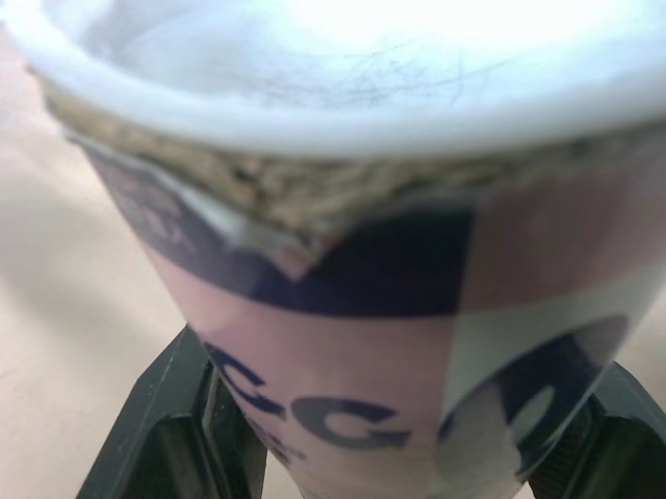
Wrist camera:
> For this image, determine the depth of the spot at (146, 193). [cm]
6.8 cm from the camera.
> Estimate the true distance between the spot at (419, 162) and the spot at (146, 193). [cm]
Straight line: 4.5 cm.
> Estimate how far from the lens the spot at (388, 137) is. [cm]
Somewhere near 6.2 cm.
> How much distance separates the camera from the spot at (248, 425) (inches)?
About 2.5 in.
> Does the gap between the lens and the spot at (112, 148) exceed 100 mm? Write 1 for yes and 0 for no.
0
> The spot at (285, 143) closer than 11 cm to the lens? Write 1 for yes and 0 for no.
1
